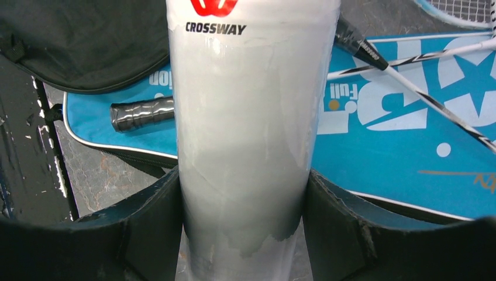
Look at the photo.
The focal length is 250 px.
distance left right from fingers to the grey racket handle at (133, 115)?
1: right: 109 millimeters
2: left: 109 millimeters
2: left: 109 millimeters
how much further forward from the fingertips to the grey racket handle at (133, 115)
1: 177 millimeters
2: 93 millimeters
2: 93 millimeters
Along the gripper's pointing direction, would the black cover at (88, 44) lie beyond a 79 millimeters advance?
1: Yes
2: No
1: Yes
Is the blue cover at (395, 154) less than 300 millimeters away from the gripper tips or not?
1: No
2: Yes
2: Yes
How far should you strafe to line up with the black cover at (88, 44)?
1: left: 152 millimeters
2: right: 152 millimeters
1: left: 152 millimeters
